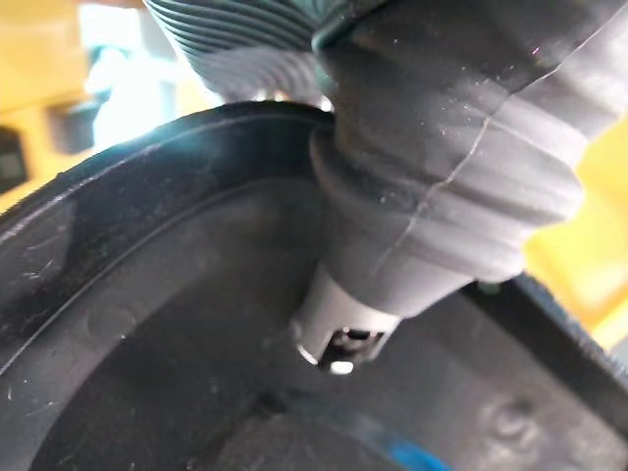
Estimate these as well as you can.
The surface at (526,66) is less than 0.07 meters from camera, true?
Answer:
yes
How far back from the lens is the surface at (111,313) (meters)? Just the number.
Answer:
0.081
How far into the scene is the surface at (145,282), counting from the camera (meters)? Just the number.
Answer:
0.085
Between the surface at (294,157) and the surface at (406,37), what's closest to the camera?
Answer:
surface at (406,37)
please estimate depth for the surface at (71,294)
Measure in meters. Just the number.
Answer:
0.075
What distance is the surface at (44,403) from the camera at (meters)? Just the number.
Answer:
0.070
